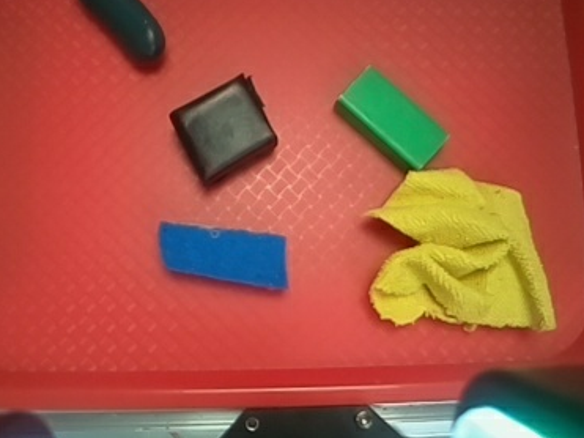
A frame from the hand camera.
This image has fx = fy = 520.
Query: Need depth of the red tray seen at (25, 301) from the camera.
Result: 10.9 in
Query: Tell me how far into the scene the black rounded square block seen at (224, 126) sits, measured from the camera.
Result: 10.9 in
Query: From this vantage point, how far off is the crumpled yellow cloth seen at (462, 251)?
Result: 11.1 in
